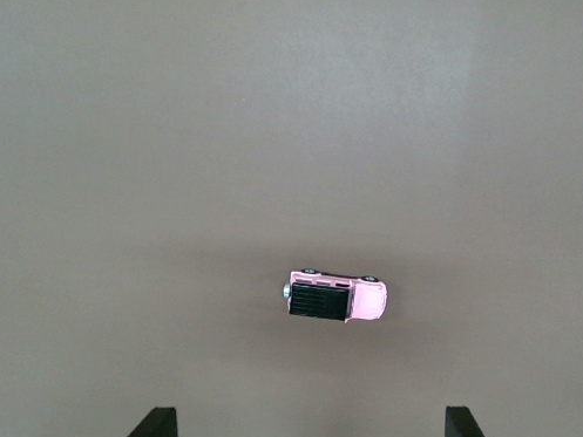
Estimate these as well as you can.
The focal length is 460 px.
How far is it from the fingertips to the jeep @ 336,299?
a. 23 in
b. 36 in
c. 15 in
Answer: c
